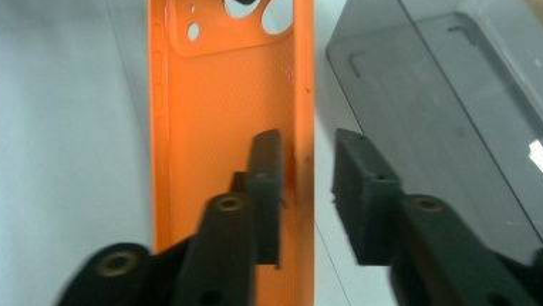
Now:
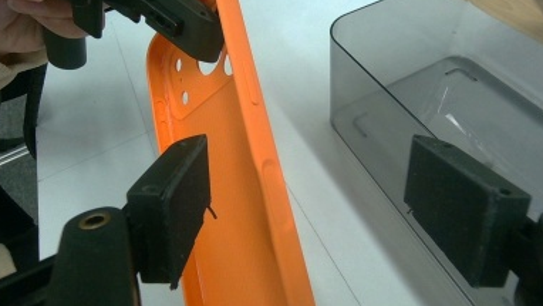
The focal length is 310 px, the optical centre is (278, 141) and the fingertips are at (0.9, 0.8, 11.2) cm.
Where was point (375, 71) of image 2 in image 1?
[385, 8]
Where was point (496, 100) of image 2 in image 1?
[485, 70]
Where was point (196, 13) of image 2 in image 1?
out of view
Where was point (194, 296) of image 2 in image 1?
[163, 211]
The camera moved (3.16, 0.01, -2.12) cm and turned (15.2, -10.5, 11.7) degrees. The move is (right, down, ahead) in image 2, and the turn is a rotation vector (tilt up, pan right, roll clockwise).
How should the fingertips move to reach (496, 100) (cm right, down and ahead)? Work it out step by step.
Match in image 1: (485, 70)
Lens distortion: small
With the camera's turn undone = (485, 70) rotated by (-15.2, 10.5, -11.7) degrees = (553, 98)
Parallax in x = 553 - 496 = 57 px
Pixels from centre = 553 - 278 = 275 px
Depth = (focal length * move right - pixels from centre * move ahead) / parallax = (310 * 3.16 - 275 * (-2.12)) / 57 = (979.6 - (-583)) / 57 = 1562.6 / 57 = 27.4 cm
Right of the camera ~ 19.5 cm
Down from the camera ~ -3.7 cm
Offset = (right, down, depth) - fingertips = (19.5, -3.7, 27.4) - (0.9, 0.8, 11.2) = (18.6, -4.5, 16.2) cm
Between the fingers? no
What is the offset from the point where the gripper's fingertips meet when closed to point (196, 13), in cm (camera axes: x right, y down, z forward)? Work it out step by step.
Match in image 1: out of view, so can't triangulate
Depth ~ 14.2 cm
Right of the camera = (x - centre x) * depth / focal length = (196 - 278) * 14.2 / 310 = -3.8 cm
Down from the camera = (y - centre y) * depth / focal length = (13 - 141) * 14.2 / 310 = -5.9 cm
Offset = (right, down, depth) - fingertips = (-3.8, -5.9, 14.2) - (0.9, 0.8, 11.2) = (-4.7, -6.7, 3.0) cm
Between the fingers? no
